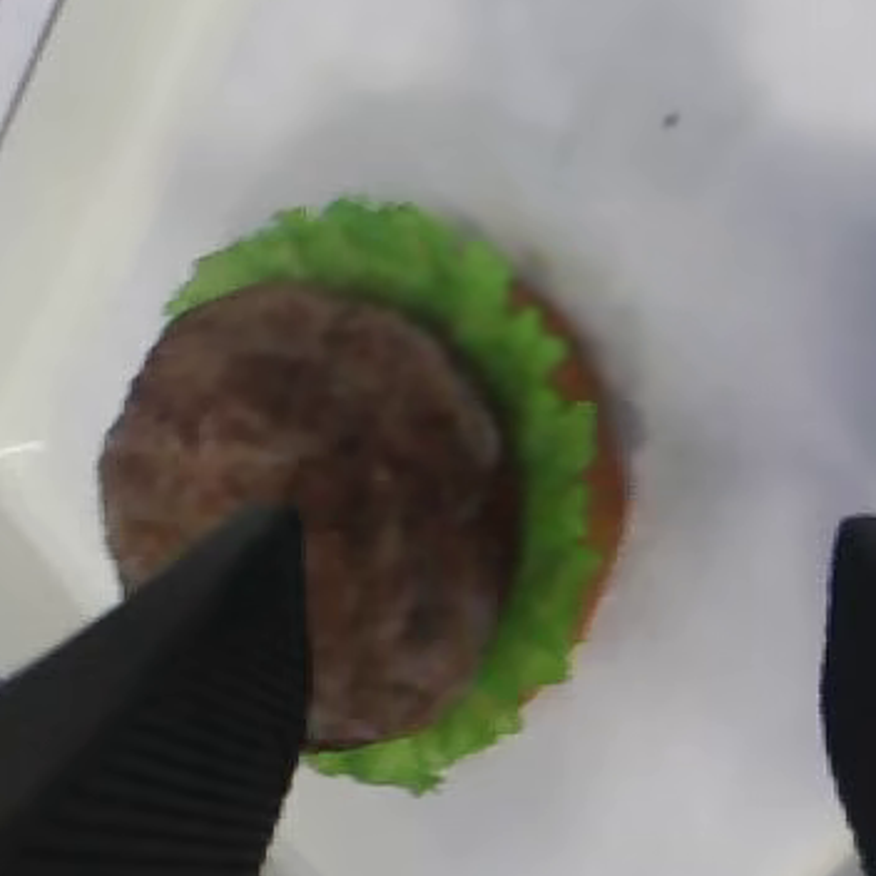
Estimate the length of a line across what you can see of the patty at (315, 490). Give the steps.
Real span ≈ 8.2 cm
Opposite edges: (153, 352), (490, 639)
Span in pixels = √((490 − 153)² + (639 − 352)²) = 443 px
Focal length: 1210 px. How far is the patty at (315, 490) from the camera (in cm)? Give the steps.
Distance from the camera = focal length × real span ÷ span in pixels = 1210 × 8.2 ÷ 443 = 22.4 cm
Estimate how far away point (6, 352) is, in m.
0.314
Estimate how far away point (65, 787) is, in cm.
6.9
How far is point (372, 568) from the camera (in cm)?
19.7
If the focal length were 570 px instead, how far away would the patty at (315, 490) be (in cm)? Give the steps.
Distance from the camera = focal length × real span ÷ span in pixels = 570 × 8.2 ÷ 443 = 10.6 cm
